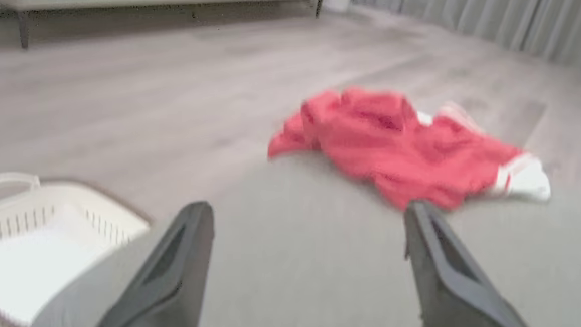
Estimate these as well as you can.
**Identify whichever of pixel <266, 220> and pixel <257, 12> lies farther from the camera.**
pixel <257, 12>

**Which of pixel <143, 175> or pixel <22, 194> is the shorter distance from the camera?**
pixel <22, 194>

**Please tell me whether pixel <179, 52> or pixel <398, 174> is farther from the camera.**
pixel <179, 52>

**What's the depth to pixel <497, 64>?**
roughly 296.0 centimeters

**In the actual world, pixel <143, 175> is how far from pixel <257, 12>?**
roughly 207.4 centimeters

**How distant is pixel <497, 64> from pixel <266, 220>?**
roughly 295.5 centimeters

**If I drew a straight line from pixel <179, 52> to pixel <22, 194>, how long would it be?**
roughly 131.9 centimeters

